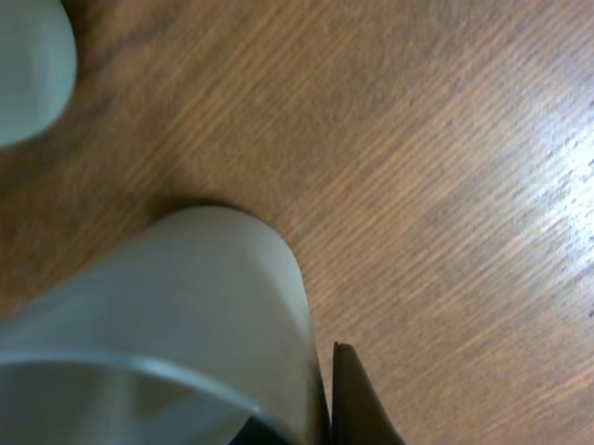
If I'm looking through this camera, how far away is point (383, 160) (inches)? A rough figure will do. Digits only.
5
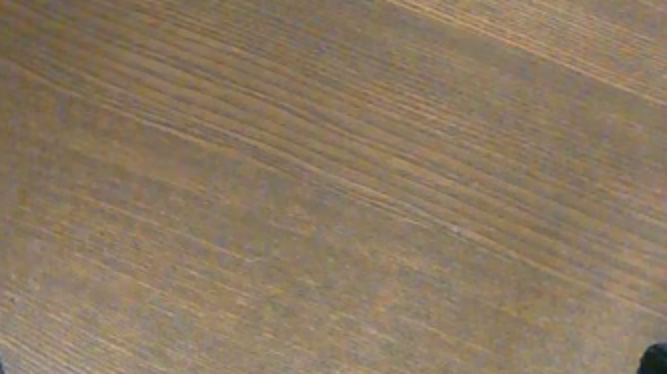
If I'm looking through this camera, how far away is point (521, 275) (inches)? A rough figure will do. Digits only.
12
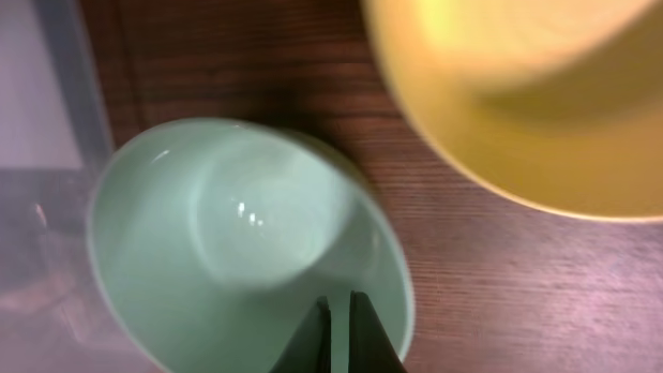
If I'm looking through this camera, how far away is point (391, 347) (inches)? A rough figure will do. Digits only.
3
